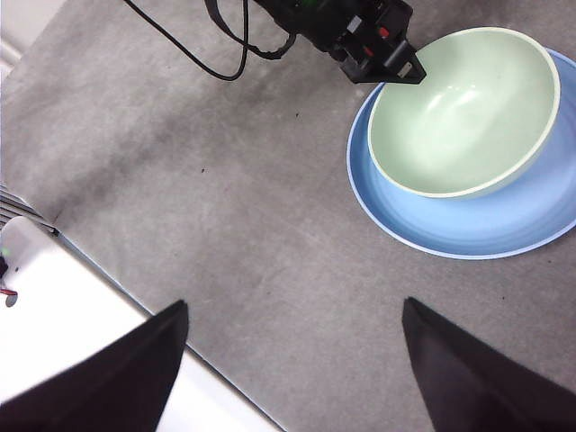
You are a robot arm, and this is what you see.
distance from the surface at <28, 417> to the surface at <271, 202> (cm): 34.2
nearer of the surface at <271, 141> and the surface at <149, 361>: surface at <149, 361>
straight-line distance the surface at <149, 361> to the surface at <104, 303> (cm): 38.3
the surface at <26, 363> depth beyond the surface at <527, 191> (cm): 12.3
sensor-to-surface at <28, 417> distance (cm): 6.7
